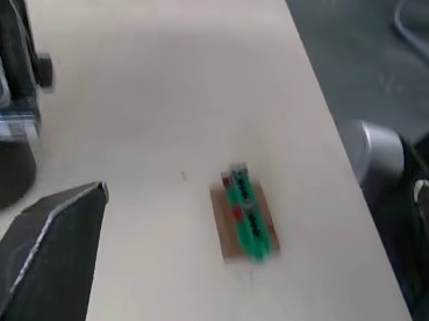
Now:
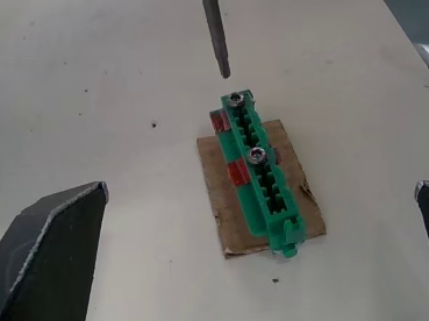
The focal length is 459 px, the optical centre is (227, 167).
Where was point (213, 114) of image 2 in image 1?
[222, 174]
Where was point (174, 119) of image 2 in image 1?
[195, 172]
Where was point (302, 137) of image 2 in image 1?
[272, 194]
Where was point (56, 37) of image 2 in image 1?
[115, 103]
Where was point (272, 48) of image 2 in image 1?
[258, 132]
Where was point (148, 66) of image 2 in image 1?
[178, 134]
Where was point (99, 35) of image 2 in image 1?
[145, 106]
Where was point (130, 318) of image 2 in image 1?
[169, 289]
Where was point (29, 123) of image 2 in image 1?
[101, 163]
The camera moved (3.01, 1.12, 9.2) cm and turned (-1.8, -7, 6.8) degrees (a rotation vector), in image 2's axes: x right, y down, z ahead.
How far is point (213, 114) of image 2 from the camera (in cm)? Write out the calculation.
In image 1: (222, 174)
Lens distortion: small
Corrected for the turn = (222, 174) rotated by (1.8, 7, -6.8) degrees = (278, 157)
Disparity in x = 278 - 213 = 65 px
Pixels from centre = 278 - 227 = 51 px
Depth = (focal length × move right - pixels from centre × move ahead) / disparity = (459 × 3.01 - 51 × 9.2) / 65 = (1381.59 - 469.2) / 65 = 912.39 / 65 = 14.0 cm
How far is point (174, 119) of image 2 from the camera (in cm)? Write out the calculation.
In image 1: (195, 172)
Lens distortion: small
Corrected for the turn = (195, 172) rotated by (1.8, 7, -6.8) degrees = (251, 158)
Disparity in x = 251 - 174 = 77 px
Pixels from centre = 251 - 227 = 24 px
Depth = (focal length × move right - pixels from centre × move ahead) / disparity = (459 × 3.01 - 24 × 9.2) / 77 = (1381.59 - 220.8) / 77 = 1160.79 / 77 = 15.1 cm
